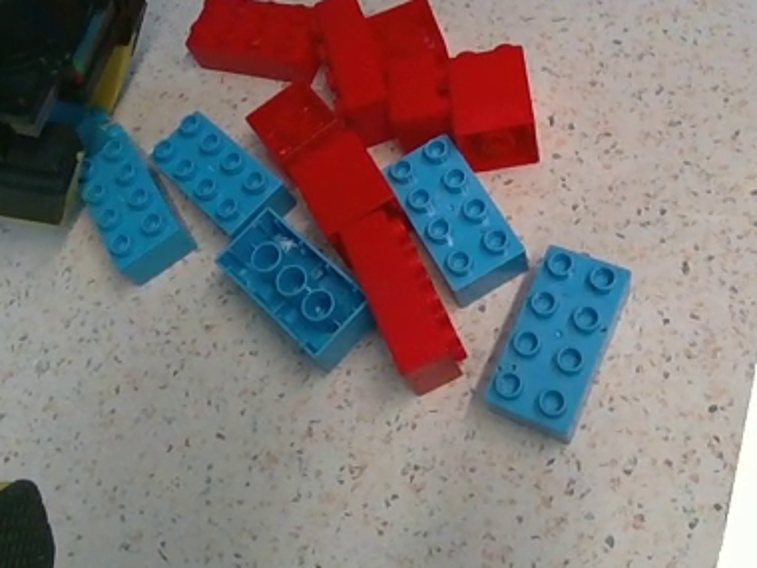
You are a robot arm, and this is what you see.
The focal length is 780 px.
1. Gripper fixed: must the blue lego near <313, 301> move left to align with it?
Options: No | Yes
No
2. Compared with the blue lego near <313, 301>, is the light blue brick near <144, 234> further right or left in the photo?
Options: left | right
left
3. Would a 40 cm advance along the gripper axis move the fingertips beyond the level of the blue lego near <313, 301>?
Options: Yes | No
Yes
